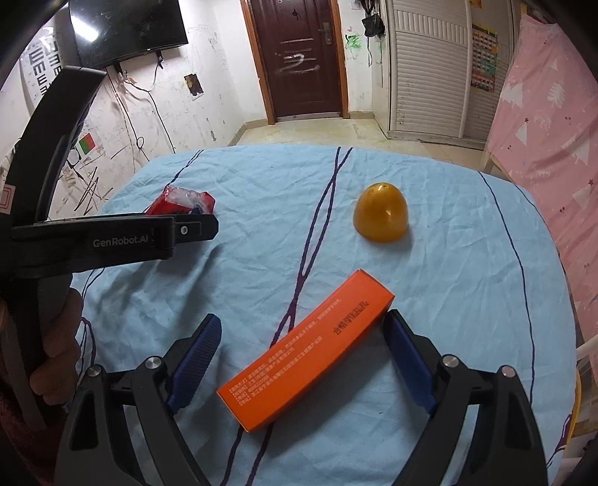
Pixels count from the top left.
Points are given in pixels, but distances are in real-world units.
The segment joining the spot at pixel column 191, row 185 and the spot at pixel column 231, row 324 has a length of 18 cm.
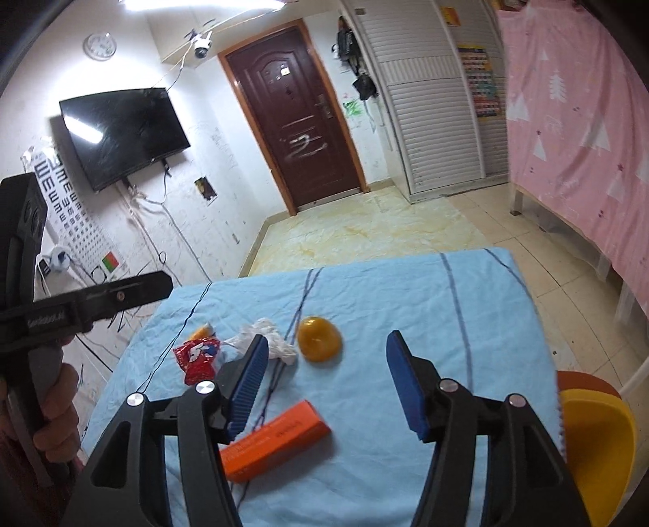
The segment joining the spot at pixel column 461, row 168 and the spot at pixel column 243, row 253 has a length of 202 cm.
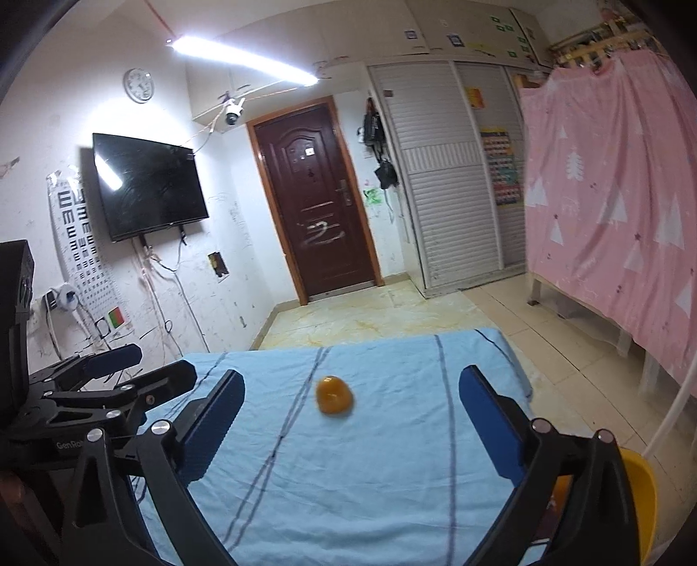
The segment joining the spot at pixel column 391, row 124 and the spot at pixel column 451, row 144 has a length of 50 cm.
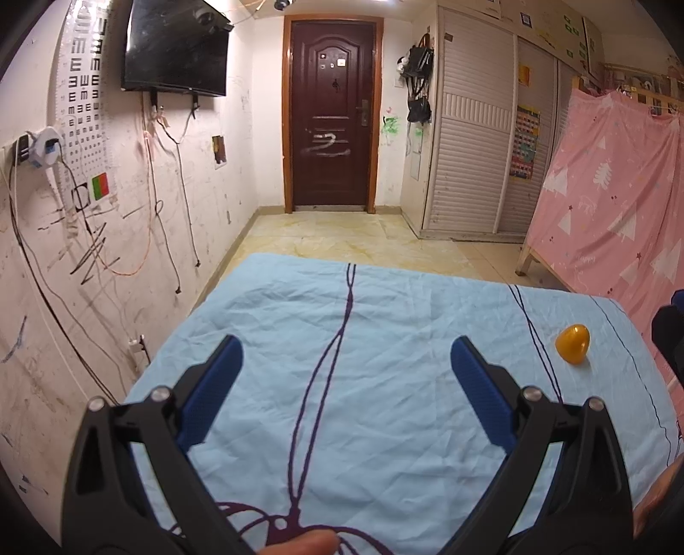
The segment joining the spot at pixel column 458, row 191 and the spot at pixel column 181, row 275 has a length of 201 cm.
